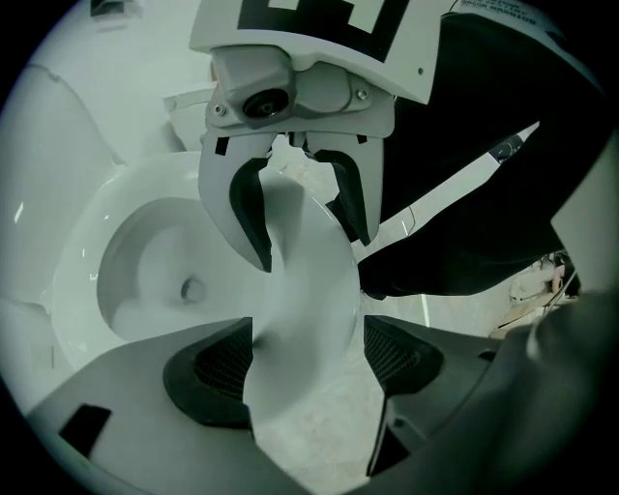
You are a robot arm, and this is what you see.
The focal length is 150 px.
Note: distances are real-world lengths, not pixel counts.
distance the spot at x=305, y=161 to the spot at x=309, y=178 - 7 inches
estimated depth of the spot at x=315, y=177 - 33 inches
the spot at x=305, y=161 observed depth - 35 inches
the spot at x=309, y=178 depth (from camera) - 32 inches
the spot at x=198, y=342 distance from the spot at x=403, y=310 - 28 inches
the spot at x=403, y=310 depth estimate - 21 inches
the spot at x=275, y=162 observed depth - 30 inches
